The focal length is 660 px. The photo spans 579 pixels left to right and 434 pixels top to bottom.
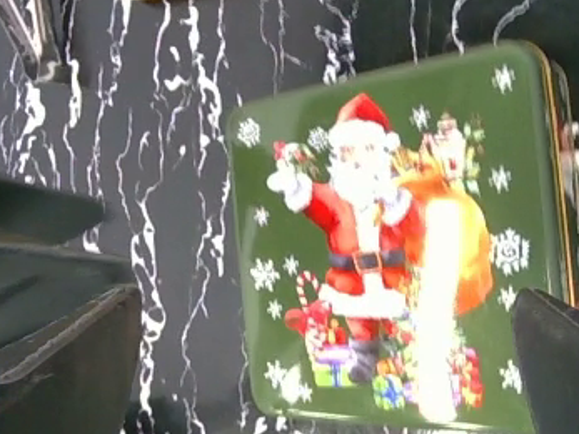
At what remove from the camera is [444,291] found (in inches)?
11.25

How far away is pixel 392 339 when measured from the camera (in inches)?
11.88

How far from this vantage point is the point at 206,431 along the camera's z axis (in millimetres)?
457

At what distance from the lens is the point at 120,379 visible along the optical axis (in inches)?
5.39

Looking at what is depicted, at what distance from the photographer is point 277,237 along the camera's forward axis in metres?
0.339

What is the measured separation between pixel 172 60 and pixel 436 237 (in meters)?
0.259

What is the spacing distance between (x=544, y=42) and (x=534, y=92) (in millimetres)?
72

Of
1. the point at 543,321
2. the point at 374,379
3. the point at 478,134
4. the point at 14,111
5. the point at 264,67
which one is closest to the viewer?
the point at 543,321

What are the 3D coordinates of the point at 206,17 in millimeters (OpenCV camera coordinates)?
(-56, -135, 446)

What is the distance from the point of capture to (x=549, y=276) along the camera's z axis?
26.0 centimetres

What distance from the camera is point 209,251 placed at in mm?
450

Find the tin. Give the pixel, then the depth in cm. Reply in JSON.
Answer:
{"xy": [401, 239], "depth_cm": 29.7}

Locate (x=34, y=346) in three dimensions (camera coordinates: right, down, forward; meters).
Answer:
(-0.041, 0.021, 0.109)

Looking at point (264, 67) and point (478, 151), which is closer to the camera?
point (478, 151)

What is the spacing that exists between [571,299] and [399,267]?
76 millimetres

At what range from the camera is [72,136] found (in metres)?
0.531

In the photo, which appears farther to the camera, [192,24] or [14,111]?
[14,111]

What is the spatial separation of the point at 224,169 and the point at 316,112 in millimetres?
132
